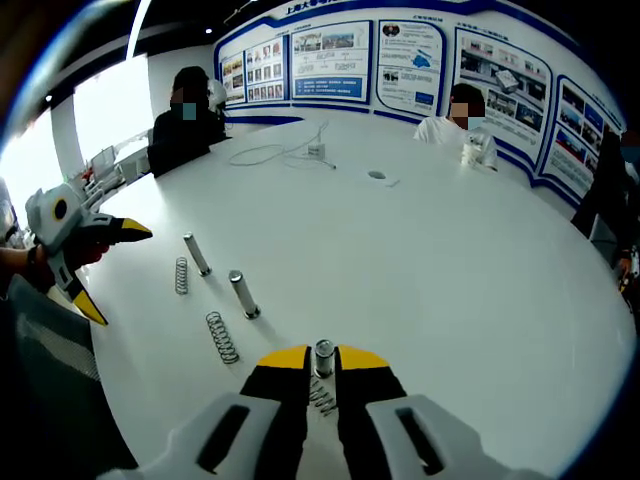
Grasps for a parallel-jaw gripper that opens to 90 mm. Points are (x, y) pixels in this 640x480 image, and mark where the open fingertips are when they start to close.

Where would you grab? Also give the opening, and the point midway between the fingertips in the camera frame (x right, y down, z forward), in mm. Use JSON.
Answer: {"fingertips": [[229, 295], [263, 295]], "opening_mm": 32, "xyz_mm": [-68, 43, 173]}

